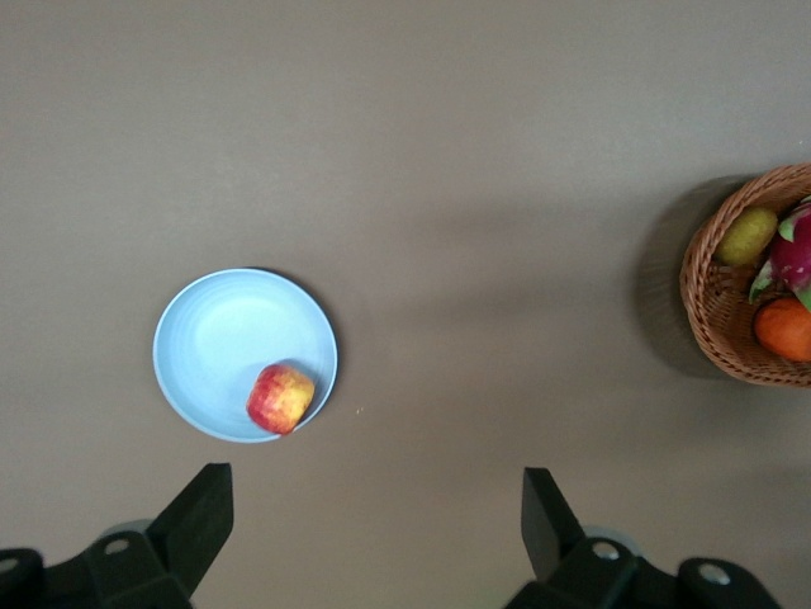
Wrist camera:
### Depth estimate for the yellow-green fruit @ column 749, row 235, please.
20.2 inches

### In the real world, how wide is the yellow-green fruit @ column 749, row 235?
1.7 inches

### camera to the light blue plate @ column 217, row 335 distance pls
21.7 inches

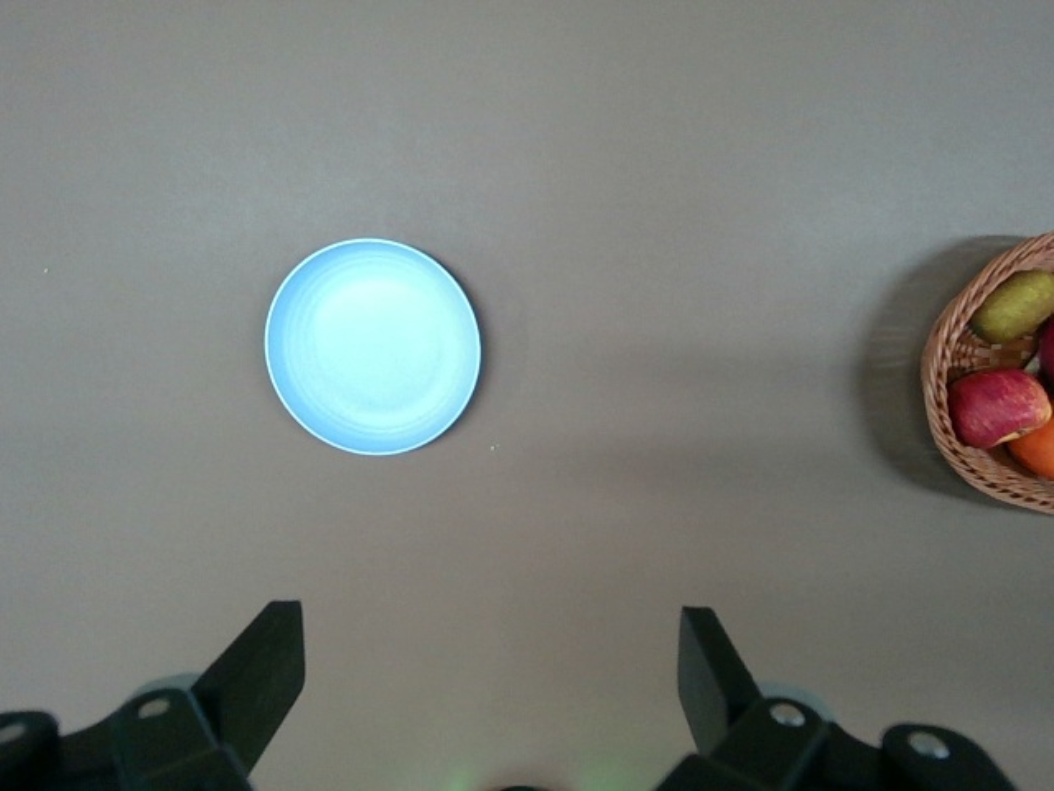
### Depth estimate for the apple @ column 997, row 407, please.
20.8 inches

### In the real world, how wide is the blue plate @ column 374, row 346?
7.8 inches

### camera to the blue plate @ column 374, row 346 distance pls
23.6 inches

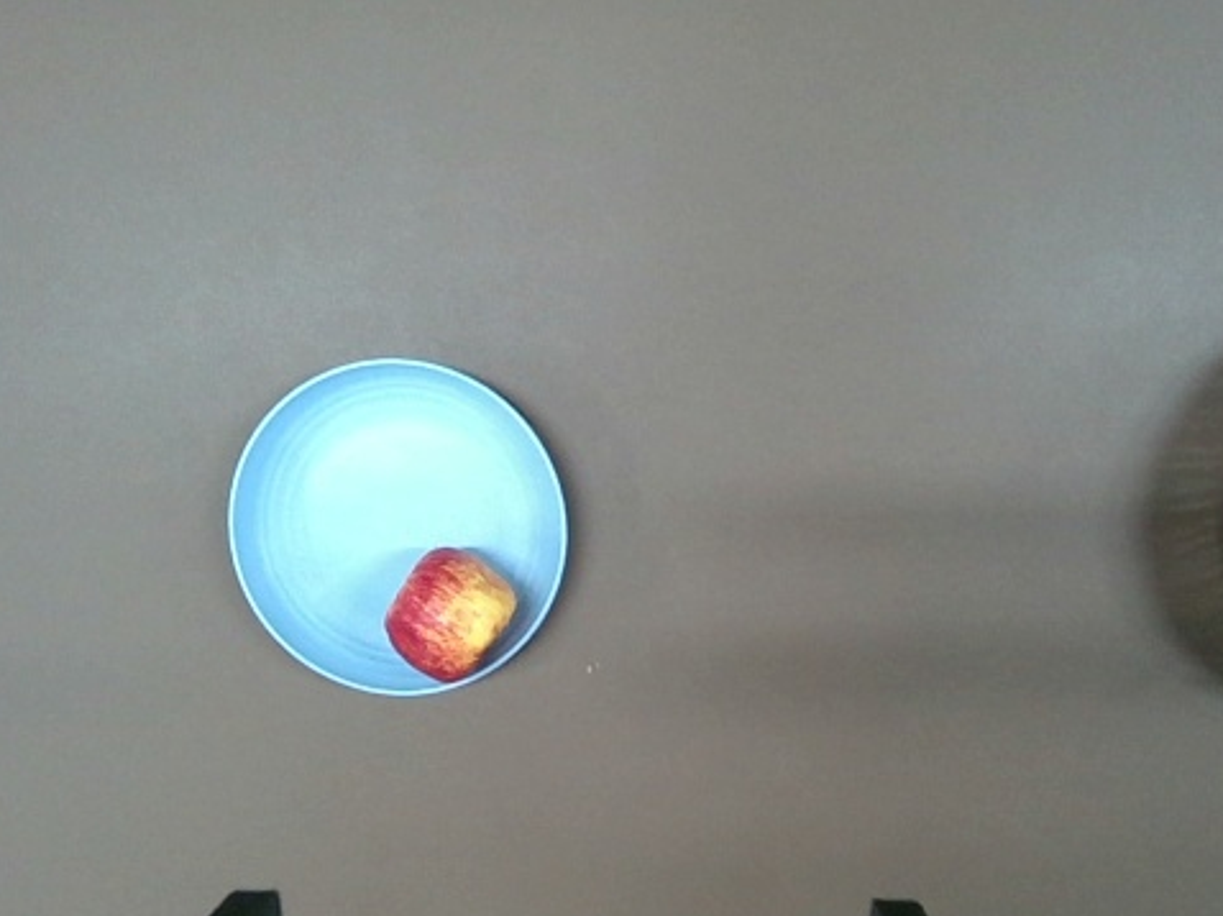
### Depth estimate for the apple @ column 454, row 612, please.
21.3 inches

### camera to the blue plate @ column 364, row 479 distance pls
23.3 inches

